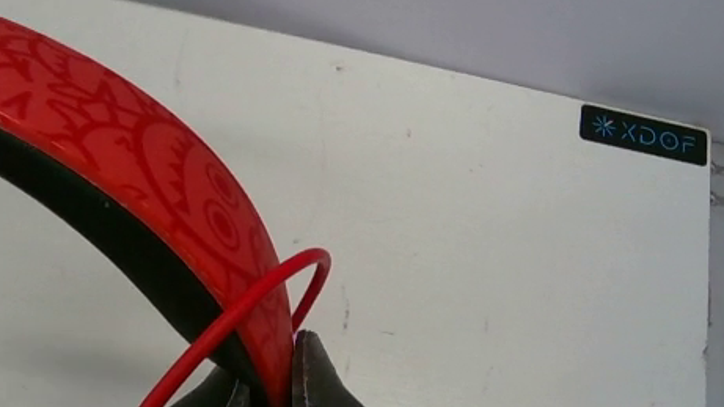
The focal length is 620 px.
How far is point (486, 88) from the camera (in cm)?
51.6
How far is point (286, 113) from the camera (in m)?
0.50
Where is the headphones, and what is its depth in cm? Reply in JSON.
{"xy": [16, 102], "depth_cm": 8.8}
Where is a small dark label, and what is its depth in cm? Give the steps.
Location: (603, 126)
Opposite edges: (580, 120), (708, 149)
Apparent size = √((708 − 580)² + (149 − 120)²) = 131 px
Actual size ≈ 11.1 cm
Distance = focal length × actual size ÷ apparent size = 620 × 11.1 ÷ 131 = 52.5 cm
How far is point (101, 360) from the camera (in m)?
0.44
